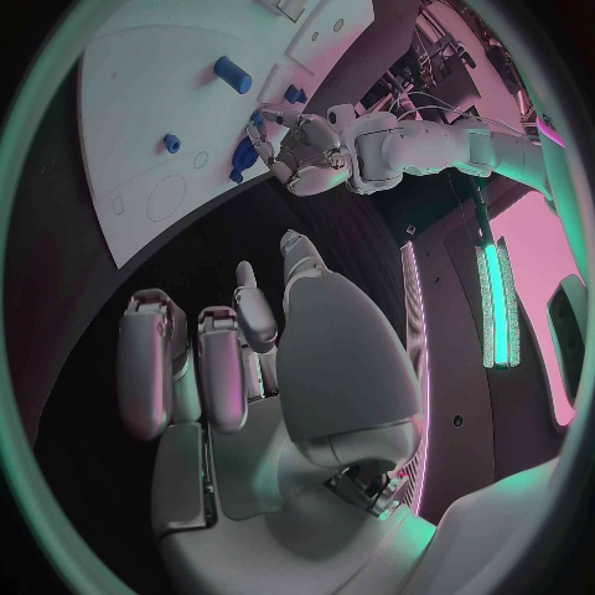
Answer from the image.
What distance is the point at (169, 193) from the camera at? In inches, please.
Close to 7.0 in.
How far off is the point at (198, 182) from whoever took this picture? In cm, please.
21.8 cm.
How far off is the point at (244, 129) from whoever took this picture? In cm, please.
I'd say 21.0 cm.
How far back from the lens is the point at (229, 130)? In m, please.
It's about 0.188 m away.
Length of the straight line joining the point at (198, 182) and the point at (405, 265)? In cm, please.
Looks like 328.0 cm.
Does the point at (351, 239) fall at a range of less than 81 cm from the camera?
no
